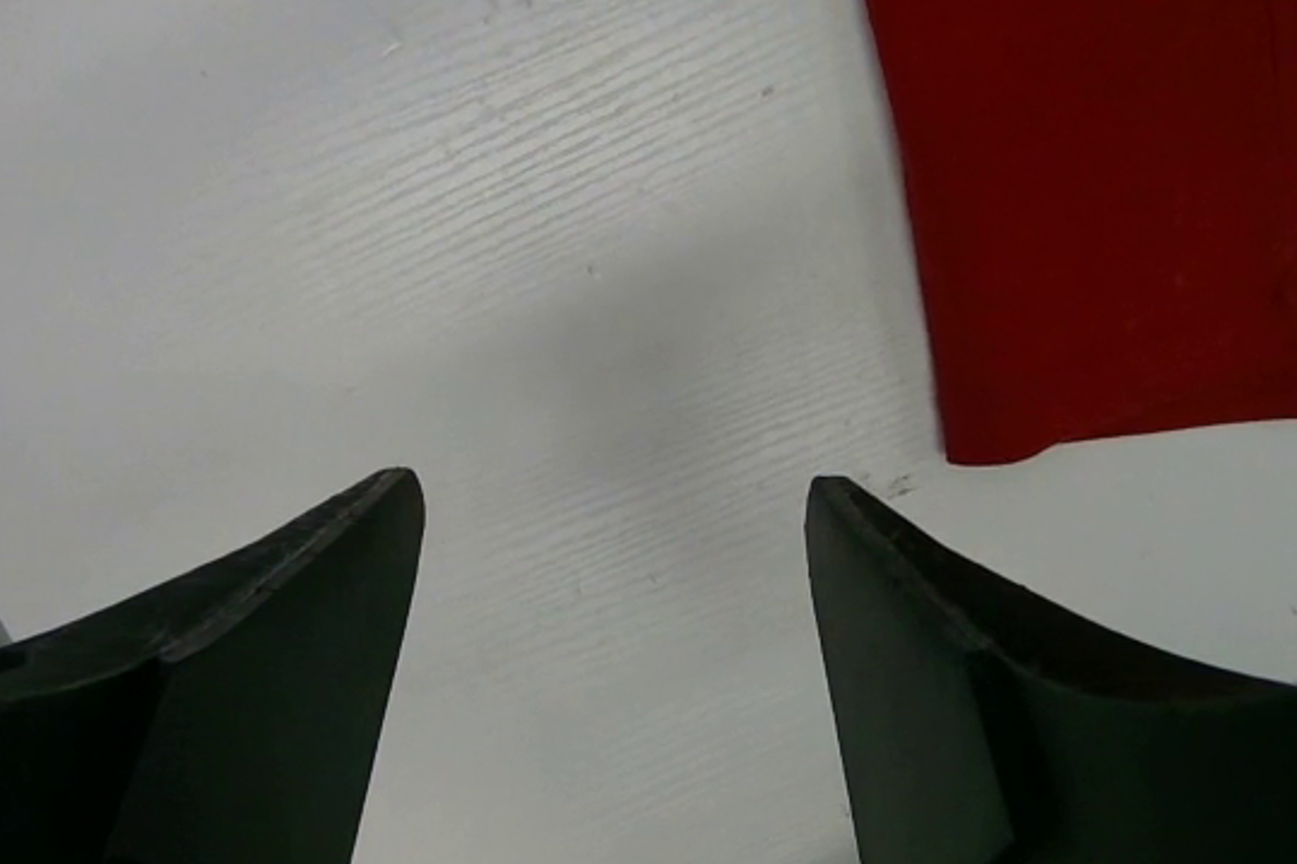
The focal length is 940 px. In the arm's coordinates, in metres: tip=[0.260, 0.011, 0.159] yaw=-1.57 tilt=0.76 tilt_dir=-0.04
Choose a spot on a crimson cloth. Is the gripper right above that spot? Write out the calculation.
Crimson cloth: pixel (1146, 3)
Spot straight below the gripper: (614, 383)
Error right in the picture ~ 0.157 m
Error up in the picture ~ 0.114 m
Picture right, in the arm's axes = (cos(yaw), sin(yaw)) = (cos(-1.57), sin(-1.57)) = (0.001, -1.000)
Picture up, in the arm's axes = (-sin(yaw), cos(yaw)) = (1.000, 0.001)
Move = error right * picture right + error up * picture up = 0.157 * (0.001, -1.000) + 0.114 * (1.000, 0.001) = (0.114, -0.157) m
Target = tip + move = (0.260, 0.011) + (0.114, -0.157) = (0.374, -0.146) m
Distance to move = sqrt(0.114**2 + (-0.157)**2) = 0.194 m
Lined up (within 0.02 m)? 0.194 >= 0.02, so no
